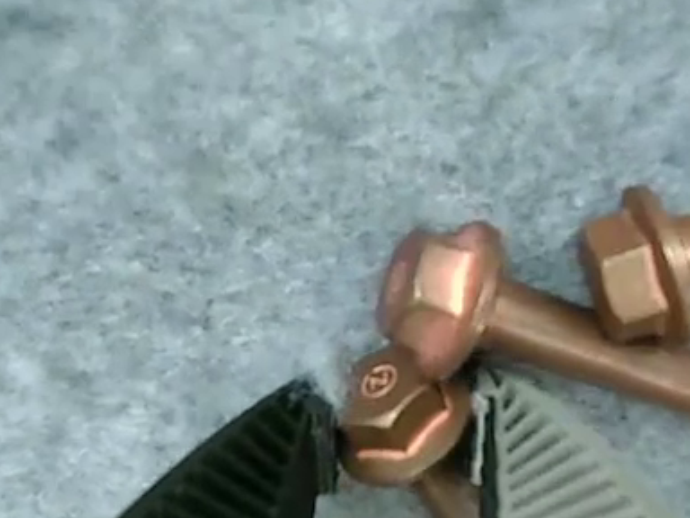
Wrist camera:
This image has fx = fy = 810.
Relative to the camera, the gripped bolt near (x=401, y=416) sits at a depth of 10.7 centimeters.
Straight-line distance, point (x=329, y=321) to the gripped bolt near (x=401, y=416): 1.8 centimeters.
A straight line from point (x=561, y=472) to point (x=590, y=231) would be 3.0 centimeters long.
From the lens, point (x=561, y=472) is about 9.8 centimeters away.
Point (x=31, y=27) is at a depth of 9.8 centimeters.
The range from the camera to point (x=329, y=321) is 11.5 centimeters.
